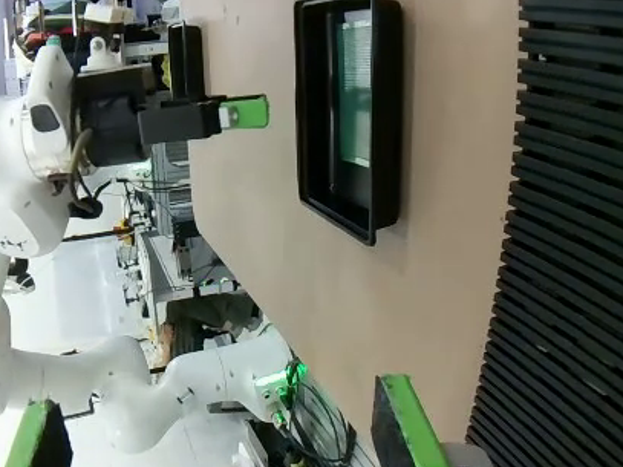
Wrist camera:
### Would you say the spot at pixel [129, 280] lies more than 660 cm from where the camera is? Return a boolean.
false

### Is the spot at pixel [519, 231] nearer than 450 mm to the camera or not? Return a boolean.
true

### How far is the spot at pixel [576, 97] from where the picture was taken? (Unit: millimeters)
239 mm

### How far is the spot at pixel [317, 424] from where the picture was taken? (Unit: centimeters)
103.6 cm

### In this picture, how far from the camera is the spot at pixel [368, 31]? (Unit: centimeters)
42.3 cm

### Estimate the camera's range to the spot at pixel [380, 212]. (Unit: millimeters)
417 mm

